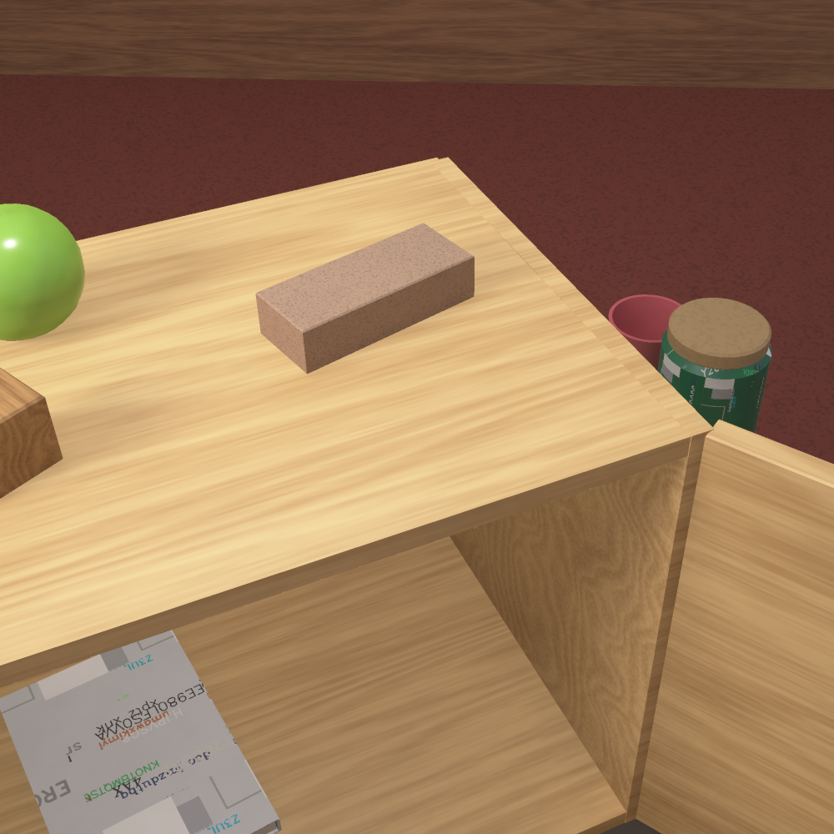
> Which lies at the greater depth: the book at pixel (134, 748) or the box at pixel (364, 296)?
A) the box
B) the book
B)
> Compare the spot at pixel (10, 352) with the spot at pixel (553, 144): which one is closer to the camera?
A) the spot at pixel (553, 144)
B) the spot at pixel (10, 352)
B)
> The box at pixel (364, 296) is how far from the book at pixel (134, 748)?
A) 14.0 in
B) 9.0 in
A)
